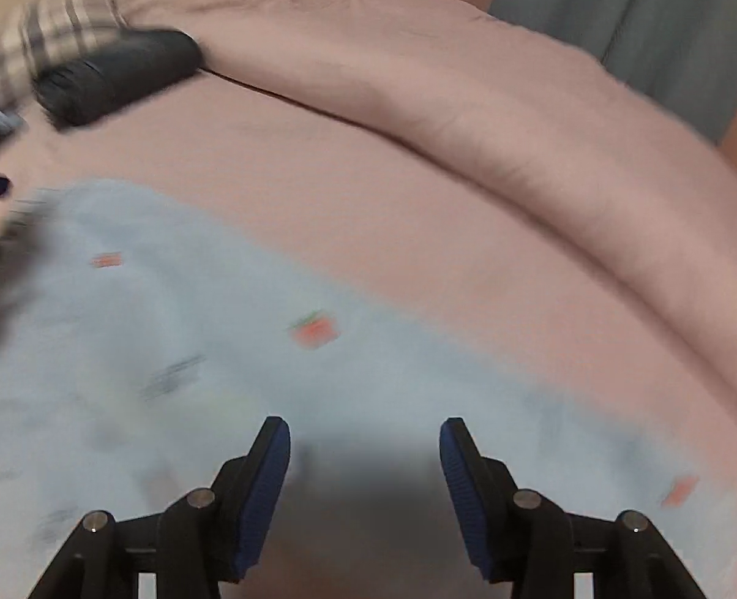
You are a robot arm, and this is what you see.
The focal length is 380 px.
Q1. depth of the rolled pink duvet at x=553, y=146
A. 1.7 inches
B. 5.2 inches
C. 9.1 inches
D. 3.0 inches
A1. C

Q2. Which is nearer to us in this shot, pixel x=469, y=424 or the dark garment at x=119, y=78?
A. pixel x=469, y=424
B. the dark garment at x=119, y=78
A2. A

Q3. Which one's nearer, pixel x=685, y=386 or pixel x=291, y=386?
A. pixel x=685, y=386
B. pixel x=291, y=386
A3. B

